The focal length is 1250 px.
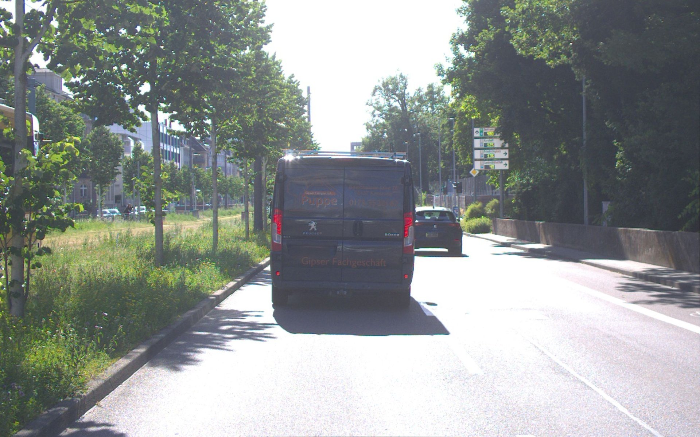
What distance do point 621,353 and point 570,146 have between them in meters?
41.3

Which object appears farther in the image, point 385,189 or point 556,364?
point 385,189

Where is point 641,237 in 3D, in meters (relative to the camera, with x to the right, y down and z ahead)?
(7.37, 0.59, 31.38)

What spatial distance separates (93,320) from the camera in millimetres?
11966

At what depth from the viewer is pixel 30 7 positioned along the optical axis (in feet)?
41.9

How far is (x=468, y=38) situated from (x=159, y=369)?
1494 inches

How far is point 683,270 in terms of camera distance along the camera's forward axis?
88.0 ft

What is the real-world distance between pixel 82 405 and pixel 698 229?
2428cm

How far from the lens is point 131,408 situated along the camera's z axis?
30.1 feet

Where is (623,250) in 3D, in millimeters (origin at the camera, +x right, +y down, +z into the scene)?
(7393, 956, 33454)

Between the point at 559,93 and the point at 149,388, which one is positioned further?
the point at 559,93

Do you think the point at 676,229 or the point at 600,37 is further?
the point at 600,37

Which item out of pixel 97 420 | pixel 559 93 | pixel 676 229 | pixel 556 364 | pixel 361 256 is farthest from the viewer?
pixel 559 93

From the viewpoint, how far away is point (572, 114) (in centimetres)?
5032

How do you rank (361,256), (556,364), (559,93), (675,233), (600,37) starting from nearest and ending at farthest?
1. (556,364)
2. (361,256)
3. (675,233)
4. (600,37)
5. (559,93)

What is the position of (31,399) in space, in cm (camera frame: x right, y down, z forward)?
(-189, 110, 747)

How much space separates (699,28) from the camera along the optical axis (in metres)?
29.9

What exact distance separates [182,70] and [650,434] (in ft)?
51.3

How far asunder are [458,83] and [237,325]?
44965 mm

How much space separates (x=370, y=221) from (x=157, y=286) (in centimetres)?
299

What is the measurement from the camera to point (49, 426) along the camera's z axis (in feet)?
25.6

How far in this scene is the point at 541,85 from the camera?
144 ft

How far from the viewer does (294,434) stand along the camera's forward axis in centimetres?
830
